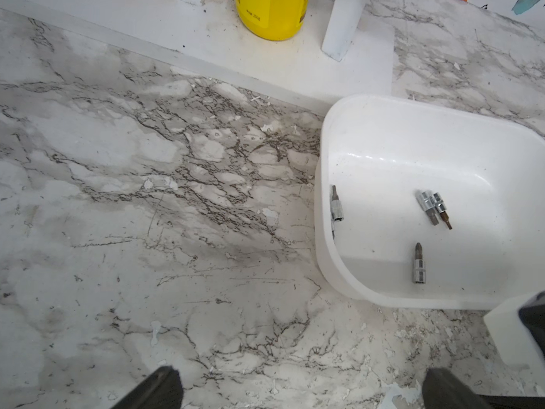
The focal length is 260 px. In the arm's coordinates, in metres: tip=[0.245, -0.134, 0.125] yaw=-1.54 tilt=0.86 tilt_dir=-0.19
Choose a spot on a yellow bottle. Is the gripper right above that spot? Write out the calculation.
Yellow bottle: pixel (272, 16)
Where the gripper would land: (263, 357)
Gap right in the picture: about -0.010 m, ignoring height (the point only appears right of the landing spot because of the viewpoint)
Gap up in the picture: about 0.281 m
Picture right, in the arm's axes = (cos(yaw), sin(yaw)) = (cos(-1.54), sin(-1.54)) = (0.031, -1.000)
Picture up, in the arm's axes = (-sin(yaw), cos(yaw)) = (1.000, 0.031)
Move = gap right * picture right + gap up * picture up = -0.010 * (0.031, -1.000) + 0.281 * (1.000, 0.031) = (0.281, 0.019) m
Target = tip + move = (0.245, -0.134) + (0.281, 0.019) = (0.526, -0.115) m
Length of the move = sqrt(0.281^2 + 0.019^2) = 0.282 m
Lined up (within 0.02 m)? 0.282 >= 0.02, so no
